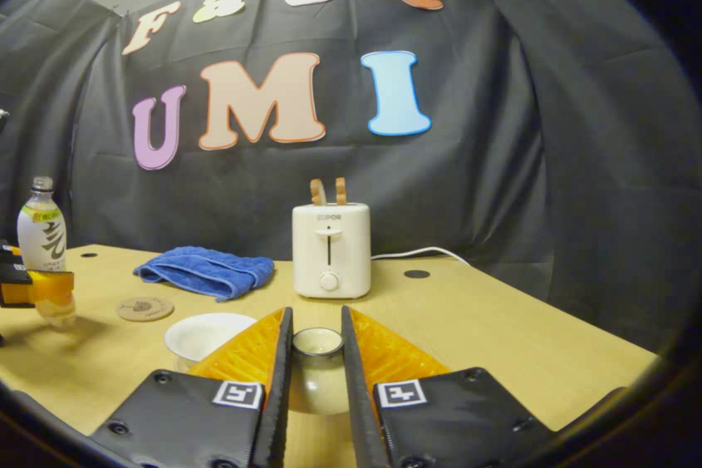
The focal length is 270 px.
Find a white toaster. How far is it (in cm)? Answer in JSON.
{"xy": [331, 226], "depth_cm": 41.9}
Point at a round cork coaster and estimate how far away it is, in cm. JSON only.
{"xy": [139, 309], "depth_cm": 30.6}
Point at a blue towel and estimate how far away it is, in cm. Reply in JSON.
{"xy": [217, 273], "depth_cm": 45.3}
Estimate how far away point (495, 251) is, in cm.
61.0
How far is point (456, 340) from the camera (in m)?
0.244
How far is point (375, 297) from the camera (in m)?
0.428
